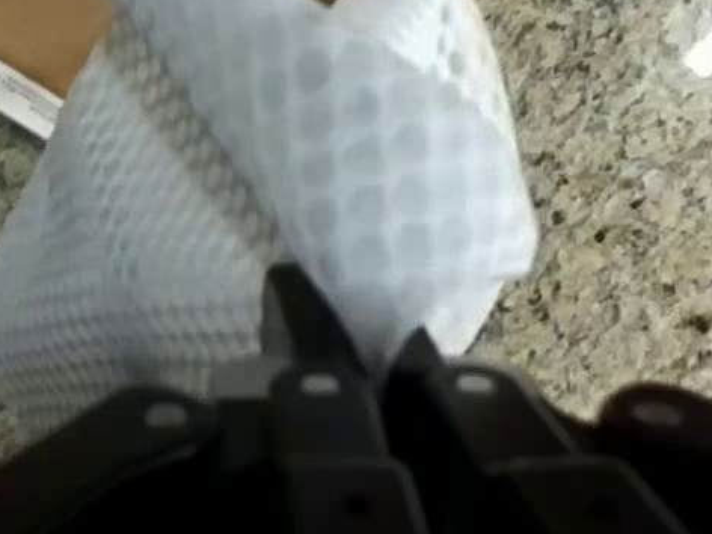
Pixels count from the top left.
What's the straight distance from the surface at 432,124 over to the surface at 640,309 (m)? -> 0.485 metres.
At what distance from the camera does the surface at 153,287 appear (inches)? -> 7.0 inches.
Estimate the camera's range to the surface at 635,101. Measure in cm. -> 55.3 centimetres.
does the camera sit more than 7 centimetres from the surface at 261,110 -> Yes.
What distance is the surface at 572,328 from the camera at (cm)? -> 62.0 centimetres.
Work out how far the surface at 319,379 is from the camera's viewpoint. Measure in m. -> 0.132 metres.
